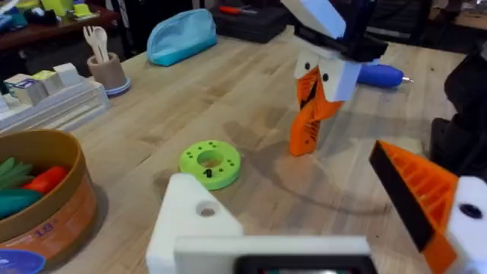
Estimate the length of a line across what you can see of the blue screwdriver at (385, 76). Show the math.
True size ~ 4.7 cm
Opposite edges: (385, 65), (385, 87)
Size in pixels = 87 - 65 = 22 px
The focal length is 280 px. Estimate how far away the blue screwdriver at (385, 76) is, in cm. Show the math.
Depth = focal length * true size / size in pixels = 280 * 4.7 / 22 = 59.8 cm
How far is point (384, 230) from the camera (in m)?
0.329
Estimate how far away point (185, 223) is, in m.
0.099
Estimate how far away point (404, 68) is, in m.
0.680
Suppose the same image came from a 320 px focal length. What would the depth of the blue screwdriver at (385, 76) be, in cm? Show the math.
Depth = focal length * true size / size in pixels = 320 * 4.7 / 22 = 68.4 cm
